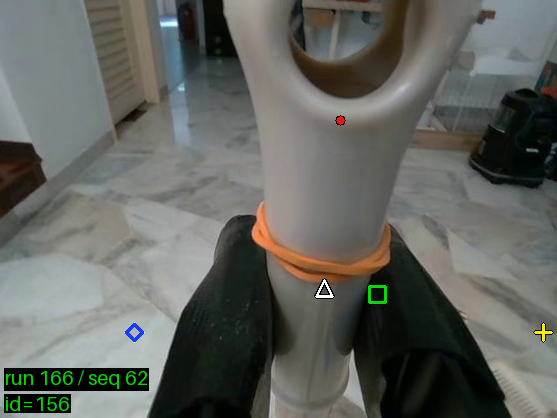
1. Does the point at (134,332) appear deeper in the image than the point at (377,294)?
yes
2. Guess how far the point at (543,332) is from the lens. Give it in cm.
102.6
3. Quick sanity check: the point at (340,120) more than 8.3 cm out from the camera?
no
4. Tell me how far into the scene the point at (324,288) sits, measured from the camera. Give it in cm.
6.3
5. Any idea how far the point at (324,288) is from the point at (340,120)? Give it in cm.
2.9
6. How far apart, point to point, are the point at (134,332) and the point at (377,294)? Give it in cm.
104.9
